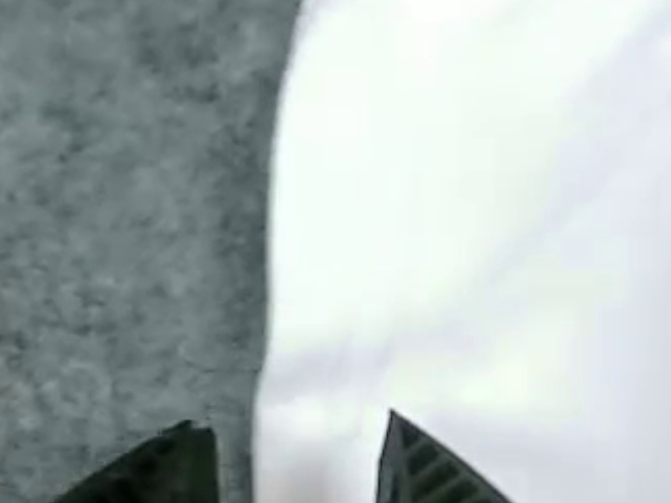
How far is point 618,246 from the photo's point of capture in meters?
0.139

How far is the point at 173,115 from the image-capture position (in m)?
0.128

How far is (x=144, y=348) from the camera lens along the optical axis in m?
0.141

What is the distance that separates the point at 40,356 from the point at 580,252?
0.267 ft

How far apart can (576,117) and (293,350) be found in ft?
0.168

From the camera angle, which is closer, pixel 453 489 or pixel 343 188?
pixel 453 489

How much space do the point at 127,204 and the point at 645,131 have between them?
0.237 ft

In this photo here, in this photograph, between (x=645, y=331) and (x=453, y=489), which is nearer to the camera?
(x=453, y=489)

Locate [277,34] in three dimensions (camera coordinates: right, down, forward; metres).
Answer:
(-0.008, -0.028, 0.125)

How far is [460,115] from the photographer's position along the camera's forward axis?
131 millimetres

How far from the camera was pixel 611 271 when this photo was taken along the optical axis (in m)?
0.141

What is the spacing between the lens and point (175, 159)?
5.12 inches

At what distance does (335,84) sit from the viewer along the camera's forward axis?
127 millimetres

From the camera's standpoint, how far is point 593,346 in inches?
5.69

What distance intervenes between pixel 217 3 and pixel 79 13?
0.057 ft

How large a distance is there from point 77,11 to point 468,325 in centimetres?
7.0

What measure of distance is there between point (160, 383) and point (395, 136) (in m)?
0.052

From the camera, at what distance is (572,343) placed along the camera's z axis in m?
0.144

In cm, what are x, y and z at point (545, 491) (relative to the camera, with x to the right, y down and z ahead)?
(3.4, 3.9, 15.1)

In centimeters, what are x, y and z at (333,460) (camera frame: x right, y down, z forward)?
(0.0, 3.3, 14.5)

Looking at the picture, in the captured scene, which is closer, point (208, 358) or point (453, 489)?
point (453, 489)
